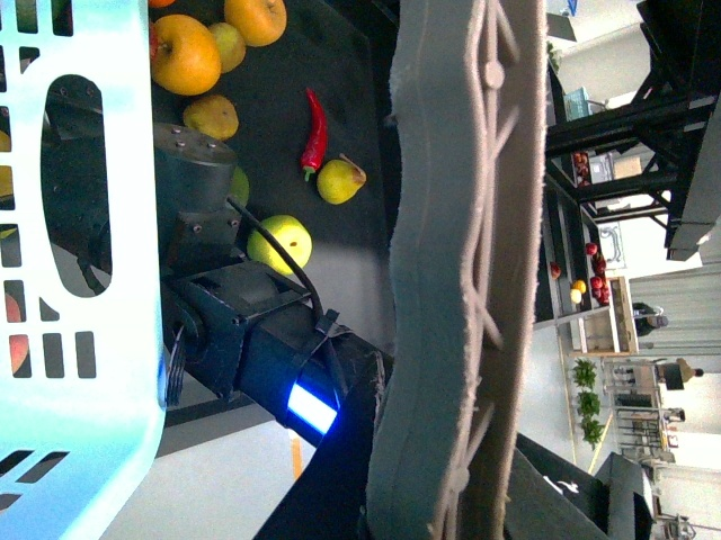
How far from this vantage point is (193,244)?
26.3 cm

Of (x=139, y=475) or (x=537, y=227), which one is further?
(x=139, y=475)

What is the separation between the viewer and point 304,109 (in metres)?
0.731

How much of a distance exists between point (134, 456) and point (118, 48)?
0.200 m

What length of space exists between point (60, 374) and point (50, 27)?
0.537ft

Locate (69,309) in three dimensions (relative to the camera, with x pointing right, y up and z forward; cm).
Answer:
(-14.7, -1.8, 22.6)

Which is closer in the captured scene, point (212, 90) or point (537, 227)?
point (537, 227)

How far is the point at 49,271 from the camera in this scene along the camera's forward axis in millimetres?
216

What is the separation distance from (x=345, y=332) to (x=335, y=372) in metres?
0.035

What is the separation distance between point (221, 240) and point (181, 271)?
0.030m

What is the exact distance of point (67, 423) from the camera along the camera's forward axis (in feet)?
0.748

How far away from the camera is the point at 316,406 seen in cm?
22.7

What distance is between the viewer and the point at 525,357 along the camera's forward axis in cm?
6.6

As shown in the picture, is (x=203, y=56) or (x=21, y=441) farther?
(x=203, y=56)

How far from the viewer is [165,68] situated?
19.03 inches

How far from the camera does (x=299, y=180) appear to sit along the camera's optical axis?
2.296 ft

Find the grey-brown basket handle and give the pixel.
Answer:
(451,282)

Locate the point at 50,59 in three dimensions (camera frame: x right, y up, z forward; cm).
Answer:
(-14.4, 10.1, 20.7)
